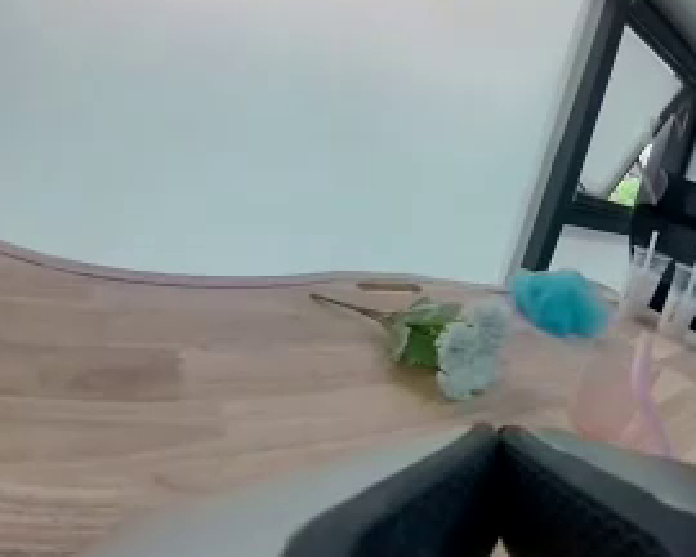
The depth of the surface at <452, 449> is 9.7 centimeters.
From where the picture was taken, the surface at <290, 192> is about 92.9 centimeters away.
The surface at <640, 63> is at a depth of 114.9 centimeters.
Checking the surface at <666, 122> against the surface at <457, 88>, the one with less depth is the surface at <457, 88>.
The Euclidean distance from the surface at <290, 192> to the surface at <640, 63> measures 150.6 centimeters.
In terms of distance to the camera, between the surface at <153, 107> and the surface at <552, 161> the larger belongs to the surface at <552, 161>.
